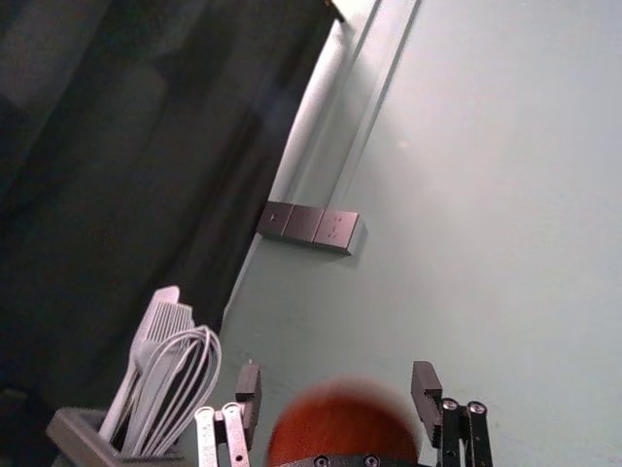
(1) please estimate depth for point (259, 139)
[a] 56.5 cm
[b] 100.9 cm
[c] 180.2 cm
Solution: b
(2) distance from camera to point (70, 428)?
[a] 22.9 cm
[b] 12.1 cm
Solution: a
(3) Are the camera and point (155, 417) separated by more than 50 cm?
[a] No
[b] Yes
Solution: a
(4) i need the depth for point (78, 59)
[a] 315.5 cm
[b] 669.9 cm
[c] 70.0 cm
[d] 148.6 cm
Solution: c
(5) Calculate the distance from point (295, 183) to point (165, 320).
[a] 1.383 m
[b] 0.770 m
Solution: b
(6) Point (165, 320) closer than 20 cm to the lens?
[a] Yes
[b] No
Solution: b
